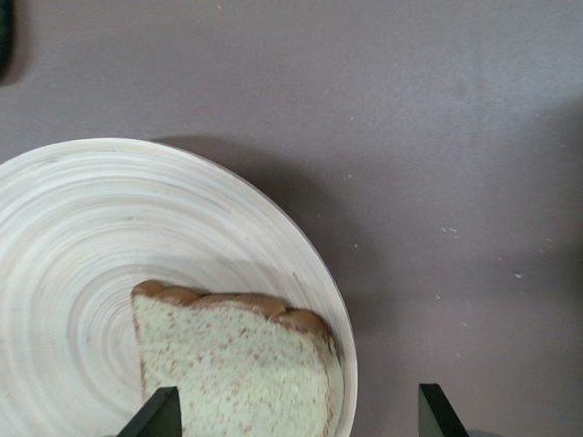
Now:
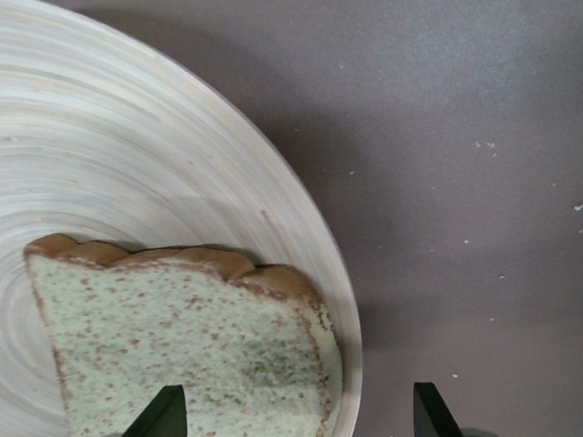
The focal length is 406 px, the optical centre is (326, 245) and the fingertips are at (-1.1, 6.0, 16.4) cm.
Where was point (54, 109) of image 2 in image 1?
[164, 202]
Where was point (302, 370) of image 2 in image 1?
[315, 383]
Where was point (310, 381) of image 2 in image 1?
[321, 391]
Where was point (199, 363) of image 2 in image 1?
[243, 375]
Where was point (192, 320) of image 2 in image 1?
[241, 344]
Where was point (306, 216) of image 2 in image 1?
[322, 279]
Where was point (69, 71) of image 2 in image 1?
[178, 182]
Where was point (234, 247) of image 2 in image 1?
[272, 295]
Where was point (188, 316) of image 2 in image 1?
[239, 341]
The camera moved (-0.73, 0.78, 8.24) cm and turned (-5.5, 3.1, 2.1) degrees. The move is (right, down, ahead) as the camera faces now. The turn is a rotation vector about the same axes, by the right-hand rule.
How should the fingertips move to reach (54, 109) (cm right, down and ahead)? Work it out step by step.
Match in image 1: (164, 202)
Lens distortion: small
With the camera's turn undone = (164, 202) rotated by (5.5, -3.1, -2.1) degrees = (133, 167)
Disparity in x = 133 - 54 = 79 px
Pixels from centre = 133 - 326 = -193 px
Depth = (focal length * move right - pixels from centre * move ahead) / disparity = (406 * (-0.73) - (-193) * 8.24) / 79 = (-296.38 - (-1590.32)) / 79 = 1293.94 / 79 = 16.4 cm
Right of the camera ~ -11.2 cm
Down from the camera ~ -5.5 cm
Offset = (right, down, depth) - fingertips = (-11.2, -5.5, 16.4) - (-1.1, 6.0, 16.4) = (-10.1, -11.5, 0.0) cm
Between the fingers? no
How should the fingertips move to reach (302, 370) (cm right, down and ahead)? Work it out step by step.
Match in image 1: (315, 383)
Lens distortion: small
With the camera's turn undone = (315, 383) rotated by (5.5, -3.1, -2.1) degrees = (298, 342)
Disparity in y = 342 - 370 = -28 px
Pixels from centre = 342 - 245 = 97 px
Depth = (focal length * move down - pixels from centre * move ahead) / disparity = (406 * 0.78 - 97 * 8.24) / (-28) = (316.68 - 799.28) / (-28) = -482.6 / (-28) = 17.2 cm
Right of the camera = (x - centre x) * depth / focal length = (302 - 326) * 17.2 / 406 = -1.0 cm
Down from the camera = (y - centre y) * depth / focal length = (370 - 245) * 17.2 / 406 = 5.3 cm
Offset = (right, down, depth) - fingertips = (-1.0, 5.3, 17.2) - (-1.1, 6.0, 16.4) = (0.1, -0.7, 0.8) cm
Between the fingers? maybe
